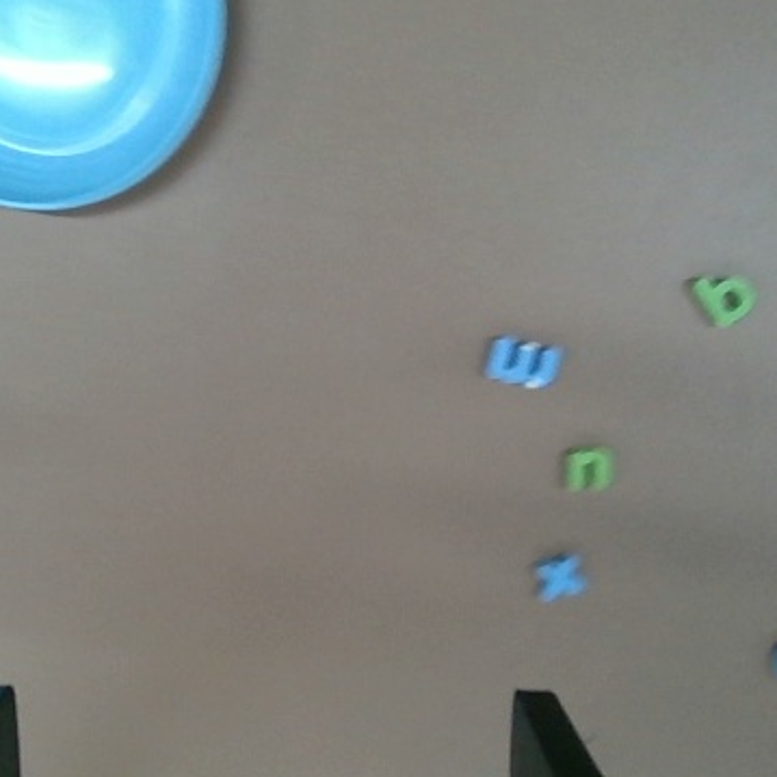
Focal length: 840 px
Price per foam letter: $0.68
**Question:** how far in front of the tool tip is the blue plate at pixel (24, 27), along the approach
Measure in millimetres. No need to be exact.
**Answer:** 301 mm

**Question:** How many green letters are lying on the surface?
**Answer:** There are two green letters.

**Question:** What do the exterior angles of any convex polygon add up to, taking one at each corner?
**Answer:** They always add up to 360 degrees.

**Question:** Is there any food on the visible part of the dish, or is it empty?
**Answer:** The visible part of the dish is empty.

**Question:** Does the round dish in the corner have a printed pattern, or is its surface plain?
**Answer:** Its surface is plain and glossy, with no printed pattern.

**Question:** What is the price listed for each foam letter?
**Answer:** Each foam letter is listed at $0.68.

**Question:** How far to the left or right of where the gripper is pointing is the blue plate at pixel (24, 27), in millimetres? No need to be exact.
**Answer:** 145 mm to the left

